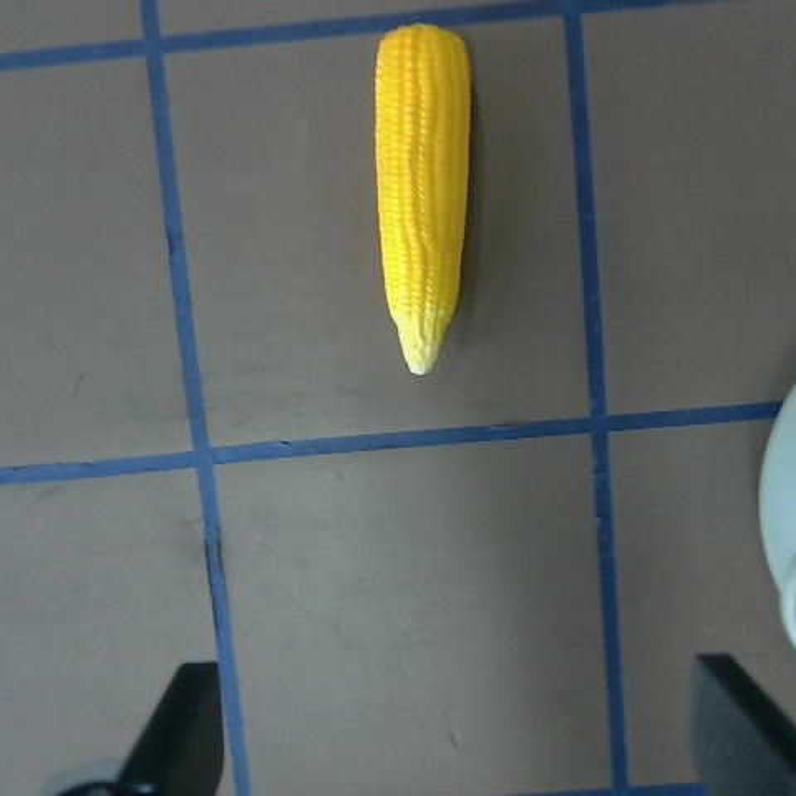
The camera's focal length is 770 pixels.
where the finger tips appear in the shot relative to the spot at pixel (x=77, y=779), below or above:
above
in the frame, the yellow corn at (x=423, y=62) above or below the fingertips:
above
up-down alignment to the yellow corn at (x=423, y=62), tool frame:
206 millimeters up
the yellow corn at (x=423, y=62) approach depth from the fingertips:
256 millimeters
